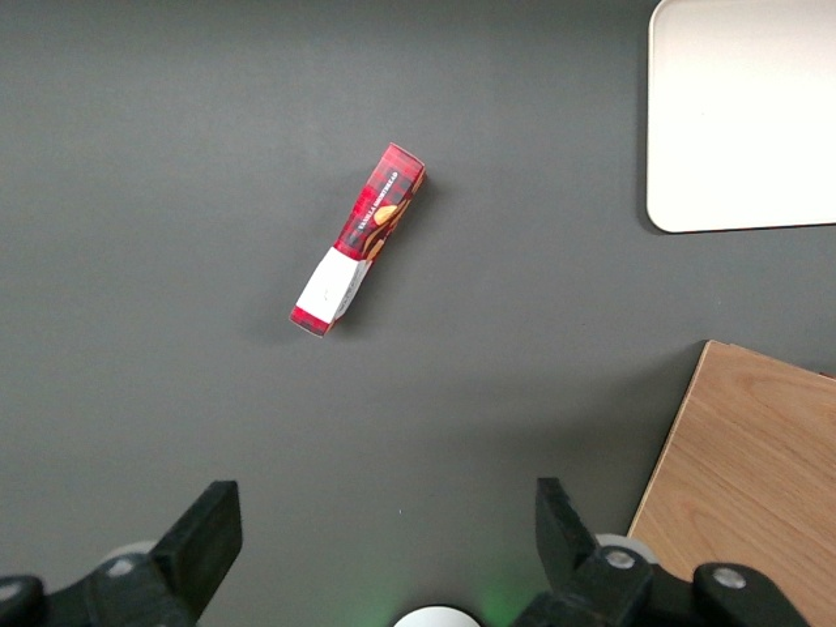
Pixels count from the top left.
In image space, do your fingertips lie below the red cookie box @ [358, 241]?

yes

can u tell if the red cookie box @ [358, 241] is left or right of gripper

left

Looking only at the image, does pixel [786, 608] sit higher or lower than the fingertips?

lower

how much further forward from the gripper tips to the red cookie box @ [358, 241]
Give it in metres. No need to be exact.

approx. 0.37 m

